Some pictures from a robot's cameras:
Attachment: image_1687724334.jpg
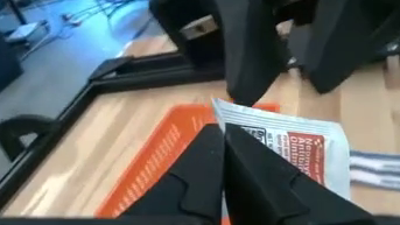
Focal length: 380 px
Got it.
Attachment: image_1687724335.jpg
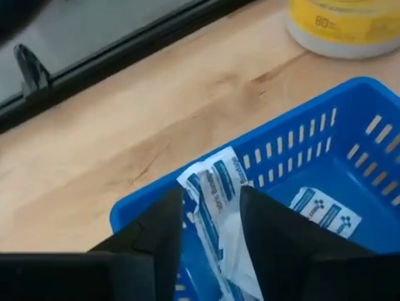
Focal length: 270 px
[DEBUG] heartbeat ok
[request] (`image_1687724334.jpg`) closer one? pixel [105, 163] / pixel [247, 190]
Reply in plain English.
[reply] Pixel [247, 190].
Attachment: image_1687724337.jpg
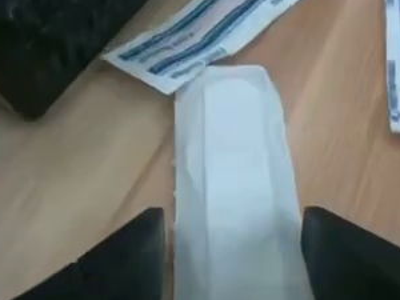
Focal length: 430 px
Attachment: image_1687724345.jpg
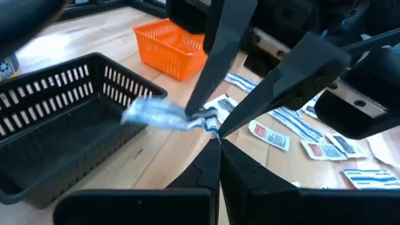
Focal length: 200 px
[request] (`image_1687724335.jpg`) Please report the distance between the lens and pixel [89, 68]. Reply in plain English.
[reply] Approximately 0.273 m.
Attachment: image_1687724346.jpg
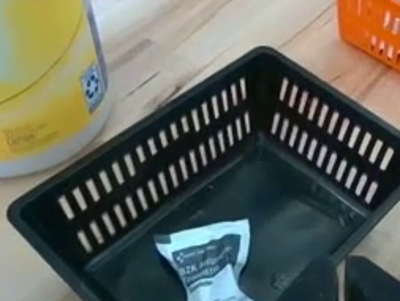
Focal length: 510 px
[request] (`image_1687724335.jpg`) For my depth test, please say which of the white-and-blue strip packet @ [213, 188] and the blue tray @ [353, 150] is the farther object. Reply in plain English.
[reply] The blue tray, I'd say.
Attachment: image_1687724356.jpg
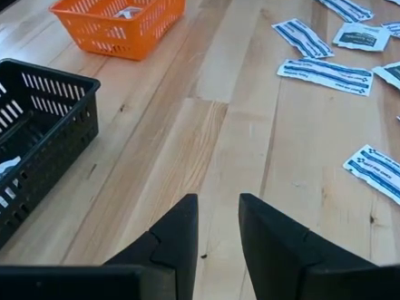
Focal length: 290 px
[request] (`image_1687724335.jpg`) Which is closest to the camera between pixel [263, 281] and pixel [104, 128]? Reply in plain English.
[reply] Pixel [263, 281], by the look of it.
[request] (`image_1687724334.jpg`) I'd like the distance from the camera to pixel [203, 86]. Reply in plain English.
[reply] Roughly 0.528 m from the viewpoint.
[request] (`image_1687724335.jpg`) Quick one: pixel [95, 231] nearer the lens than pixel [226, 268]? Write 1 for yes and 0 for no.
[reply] 0
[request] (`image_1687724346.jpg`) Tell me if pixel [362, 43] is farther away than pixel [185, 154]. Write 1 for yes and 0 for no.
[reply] 1
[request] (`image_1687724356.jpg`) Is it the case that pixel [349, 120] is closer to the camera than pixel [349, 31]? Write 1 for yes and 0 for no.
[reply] 1
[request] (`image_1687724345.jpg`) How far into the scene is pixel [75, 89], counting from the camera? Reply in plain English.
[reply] Somewhere near 0.245 m.
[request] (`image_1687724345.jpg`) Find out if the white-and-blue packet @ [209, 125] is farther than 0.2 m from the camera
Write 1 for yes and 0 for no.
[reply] 0
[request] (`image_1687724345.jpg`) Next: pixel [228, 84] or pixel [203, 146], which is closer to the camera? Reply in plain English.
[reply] pixel [203, 146]
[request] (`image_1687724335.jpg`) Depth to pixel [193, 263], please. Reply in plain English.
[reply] Maybe 0.167 m.
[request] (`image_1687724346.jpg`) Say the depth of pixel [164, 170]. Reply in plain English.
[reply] It's about 0.272 m away.
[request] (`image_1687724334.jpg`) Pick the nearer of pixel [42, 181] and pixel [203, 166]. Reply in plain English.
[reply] Pixel [203, 166] is the nearer one.
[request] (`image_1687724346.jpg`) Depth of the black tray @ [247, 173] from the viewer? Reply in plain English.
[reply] I'd estimate 0.296 m.
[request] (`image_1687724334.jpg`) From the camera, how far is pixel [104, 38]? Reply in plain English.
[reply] It's about 3.796 m away.
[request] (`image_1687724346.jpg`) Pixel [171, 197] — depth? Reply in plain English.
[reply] I'd estimate 0.284 m.
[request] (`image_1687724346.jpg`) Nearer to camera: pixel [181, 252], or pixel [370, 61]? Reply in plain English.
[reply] Pixel [181, 252], by the look of it.
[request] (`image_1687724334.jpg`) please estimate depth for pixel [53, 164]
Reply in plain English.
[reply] The depth is 0.488 m.
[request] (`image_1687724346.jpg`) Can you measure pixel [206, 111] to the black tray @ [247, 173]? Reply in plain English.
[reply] Straight line: 0.046 m.
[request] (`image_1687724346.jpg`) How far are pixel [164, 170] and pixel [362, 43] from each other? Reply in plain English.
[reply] Roughly 0.183 m in a straight line.
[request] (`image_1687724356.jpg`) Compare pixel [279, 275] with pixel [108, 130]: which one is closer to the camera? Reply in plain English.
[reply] Pixel [279, 275] is nearer the lens.
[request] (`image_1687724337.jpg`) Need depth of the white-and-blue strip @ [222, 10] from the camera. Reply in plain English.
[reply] That's 0.168 m.
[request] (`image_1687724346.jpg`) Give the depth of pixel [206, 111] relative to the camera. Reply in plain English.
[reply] It's roughly 0.276 m from the lens.
